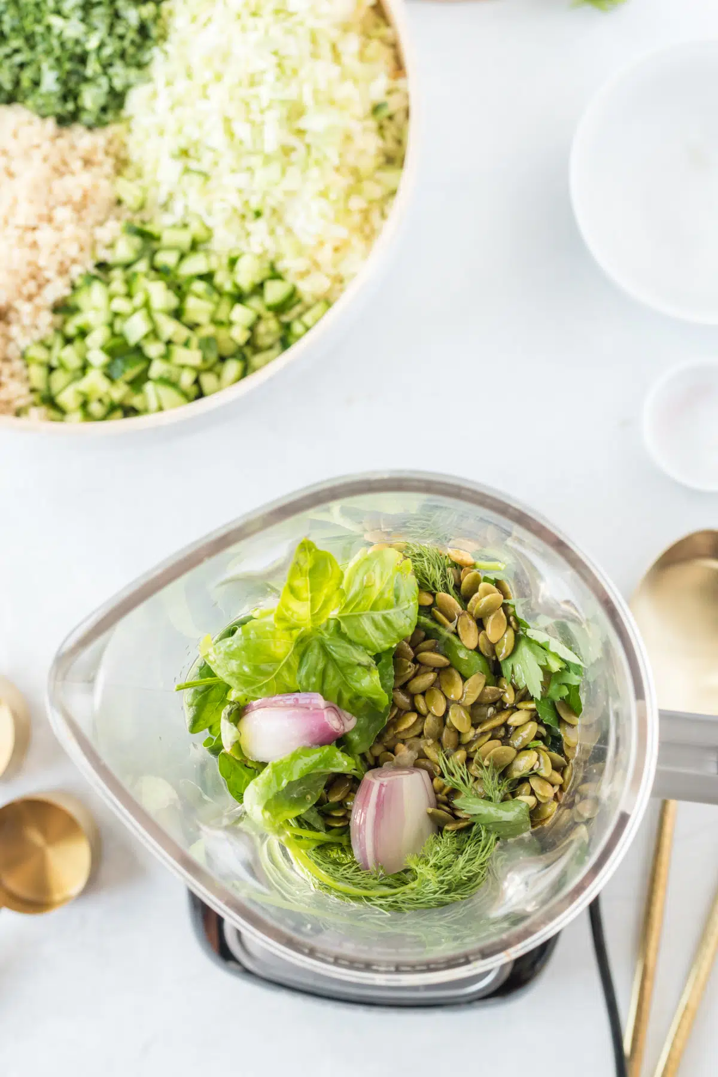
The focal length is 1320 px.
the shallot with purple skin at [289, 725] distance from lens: 0.448 m.
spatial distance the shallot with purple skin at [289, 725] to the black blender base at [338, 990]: 0.212 m.
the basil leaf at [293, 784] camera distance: 0.444 m.
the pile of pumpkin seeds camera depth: 0.485 m.
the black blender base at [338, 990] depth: 0.603 m.
